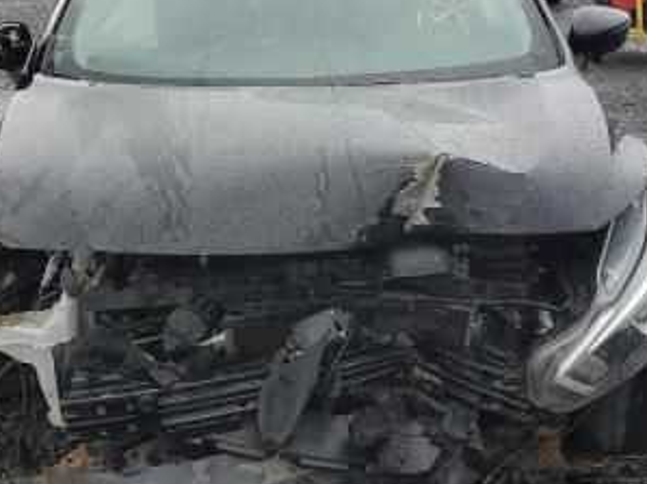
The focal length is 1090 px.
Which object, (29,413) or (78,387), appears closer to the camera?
(78,387)

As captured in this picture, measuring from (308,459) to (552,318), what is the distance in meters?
0.63

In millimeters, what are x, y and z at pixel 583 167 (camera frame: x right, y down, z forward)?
(614, -176, 2590)

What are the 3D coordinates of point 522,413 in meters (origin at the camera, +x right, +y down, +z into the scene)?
(0.44, 0.38, 2.39)

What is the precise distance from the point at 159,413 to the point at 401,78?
135cm

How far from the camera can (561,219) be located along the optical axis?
2404 mm

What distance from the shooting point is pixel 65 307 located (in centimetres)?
244

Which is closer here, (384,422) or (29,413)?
(384,422)

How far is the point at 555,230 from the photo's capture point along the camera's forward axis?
2.38 metres

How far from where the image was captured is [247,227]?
2.33 m

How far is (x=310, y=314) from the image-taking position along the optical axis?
2390 mm

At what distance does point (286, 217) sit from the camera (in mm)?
2351

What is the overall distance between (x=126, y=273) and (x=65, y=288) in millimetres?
148

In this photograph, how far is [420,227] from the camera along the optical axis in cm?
234

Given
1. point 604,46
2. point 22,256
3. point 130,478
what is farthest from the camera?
point 604,46

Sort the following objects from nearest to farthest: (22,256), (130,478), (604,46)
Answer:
(130,478)
(22,256)
(604,46)

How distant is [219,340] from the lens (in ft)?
7.86

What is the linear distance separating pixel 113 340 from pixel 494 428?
0.88 meters

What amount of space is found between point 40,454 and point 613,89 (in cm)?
692

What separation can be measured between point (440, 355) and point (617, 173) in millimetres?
636

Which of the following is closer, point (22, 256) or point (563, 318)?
point (563, 318)

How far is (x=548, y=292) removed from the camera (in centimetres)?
250

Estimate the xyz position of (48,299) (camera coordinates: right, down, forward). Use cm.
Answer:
(-66, 14, 259)
